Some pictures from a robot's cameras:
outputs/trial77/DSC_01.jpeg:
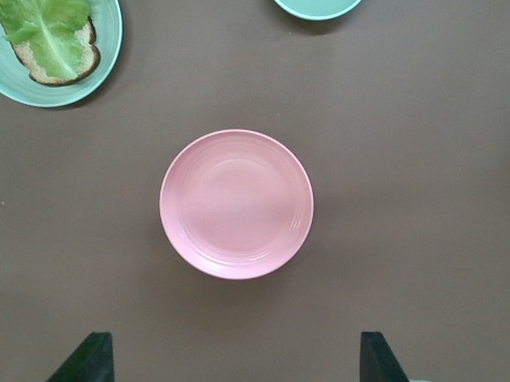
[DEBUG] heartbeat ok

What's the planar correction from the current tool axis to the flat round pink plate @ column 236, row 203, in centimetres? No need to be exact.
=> 3cm left, 0cm up
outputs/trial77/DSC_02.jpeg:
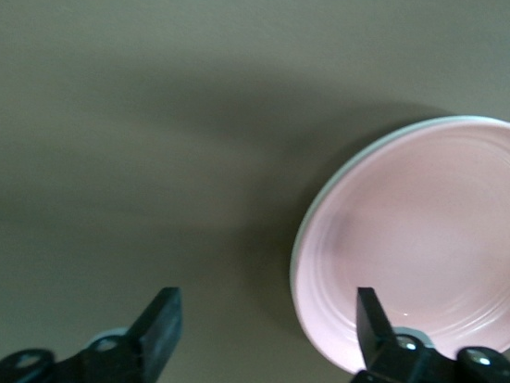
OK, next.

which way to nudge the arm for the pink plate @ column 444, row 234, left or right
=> right
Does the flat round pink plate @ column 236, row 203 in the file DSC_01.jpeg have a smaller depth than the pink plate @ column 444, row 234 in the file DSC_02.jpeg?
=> no
